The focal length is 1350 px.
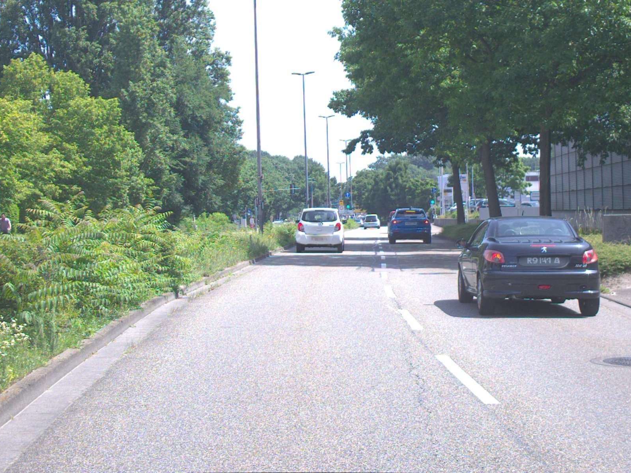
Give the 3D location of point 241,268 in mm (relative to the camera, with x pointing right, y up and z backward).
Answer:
(-1742, -755, -31932)

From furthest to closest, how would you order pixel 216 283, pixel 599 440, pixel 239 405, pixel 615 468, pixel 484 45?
1. pixel 484 45
2. pixel 216 283
3. pixel 239 405
4. pixel 599 440
5. pixel 615 468

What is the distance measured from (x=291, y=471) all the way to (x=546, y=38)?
2924cm

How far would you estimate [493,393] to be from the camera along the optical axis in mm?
11248

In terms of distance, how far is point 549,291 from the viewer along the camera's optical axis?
57.5ft

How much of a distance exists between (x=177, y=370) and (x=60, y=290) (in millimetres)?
1679

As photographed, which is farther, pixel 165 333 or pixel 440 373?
pixel 165 333

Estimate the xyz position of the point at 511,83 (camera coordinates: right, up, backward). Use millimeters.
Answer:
(5357, 4154, -37069)

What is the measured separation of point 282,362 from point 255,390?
2247mm

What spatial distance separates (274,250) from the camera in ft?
136

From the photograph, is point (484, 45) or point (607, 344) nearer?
point (607, 344)

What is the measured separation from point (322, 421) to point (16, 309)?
435cm

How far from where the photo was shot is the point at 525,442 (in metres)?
9.01

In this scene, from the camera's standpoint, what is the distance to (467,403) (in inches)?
421

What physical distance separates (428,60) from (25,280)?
36.7 metres

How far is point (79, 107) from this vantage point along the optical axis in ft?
258

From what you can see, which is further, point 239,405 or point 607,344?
point 607,344

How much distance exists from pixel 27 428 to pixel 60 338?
10.6ft

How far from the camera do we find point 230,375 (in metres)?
12.5

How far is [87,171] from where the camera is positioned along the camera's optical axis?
78666 millimetres

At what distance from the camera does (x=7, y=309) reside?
13033mm

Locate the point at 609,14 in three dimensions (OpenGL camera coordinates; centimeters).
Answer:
(730, 549, -3368)

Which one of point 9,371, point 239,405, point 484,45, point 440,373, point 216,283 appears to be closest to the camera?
point 9,371
